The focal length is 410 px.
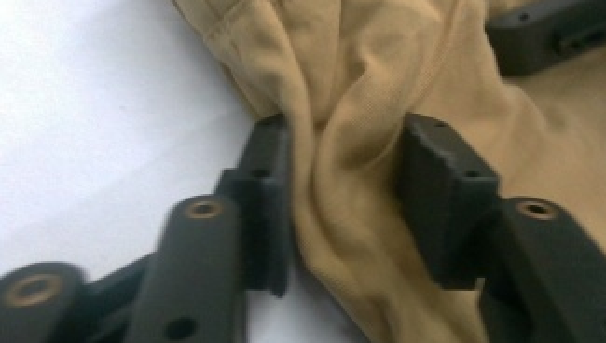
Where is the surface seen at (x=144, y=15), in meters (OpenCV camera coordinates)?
(-0.045, -0.044, 0.118)

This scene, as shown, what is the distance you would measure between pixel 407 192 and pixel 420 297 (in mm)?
25

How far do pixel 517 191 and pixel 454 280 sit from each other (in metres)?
0.065

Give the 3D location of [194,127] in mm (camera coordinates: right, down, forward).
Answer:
(-28, -11, 109)

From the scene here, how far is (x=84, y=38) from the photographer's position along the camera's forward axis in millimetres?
110

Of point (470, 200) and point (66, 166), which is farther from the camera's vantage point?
point (66, 166)

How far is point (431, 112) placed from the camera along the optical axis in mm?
123

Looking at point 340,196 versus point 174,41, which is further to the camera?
point 174,41

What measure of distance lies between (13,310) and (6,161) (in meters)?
0.052

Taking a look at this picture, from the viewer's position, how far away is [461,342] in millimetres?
91

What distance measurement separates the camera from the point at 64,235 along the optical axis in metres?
0.090

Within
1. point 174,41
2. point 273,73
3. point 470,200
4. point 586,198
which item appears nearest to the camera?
point 470,200

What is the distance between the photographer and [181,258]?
62 millimetres

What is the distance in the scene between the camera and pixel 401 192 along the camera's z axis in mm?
98

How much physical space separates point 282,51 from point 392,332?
0.226 feet

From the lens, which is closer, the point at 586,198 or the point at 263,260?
the point at 263,260

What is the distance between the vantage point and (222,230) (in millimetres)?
67

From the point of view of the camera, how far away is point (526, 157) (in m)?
0.137

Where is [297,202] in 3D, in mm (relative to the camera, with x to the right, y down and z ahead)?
(-1, 7, 91)

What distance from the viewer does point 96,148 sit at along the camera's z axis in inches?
3.91

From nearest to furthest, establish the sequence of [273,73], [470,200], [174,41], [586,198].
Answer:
[470,200] → [273,73] → [174,41] → [586,198]

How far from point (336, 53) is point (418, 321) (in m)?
0.066

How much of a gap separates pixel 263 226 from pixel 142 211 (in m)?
0.036
